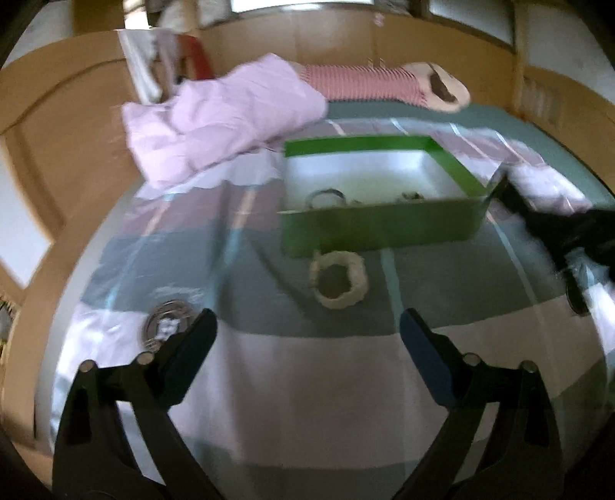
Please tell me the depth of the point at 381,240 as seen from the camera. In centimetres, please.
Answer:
27.4cm
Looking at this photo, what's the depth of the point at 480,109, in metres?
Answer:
0.844m
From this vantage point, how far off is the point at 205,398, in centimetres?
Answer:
17.1cm
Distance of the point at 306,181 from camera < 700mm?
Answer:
yes
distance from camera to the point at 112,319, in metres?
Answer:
0.231m
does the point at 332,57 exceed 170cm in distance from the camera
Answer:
no
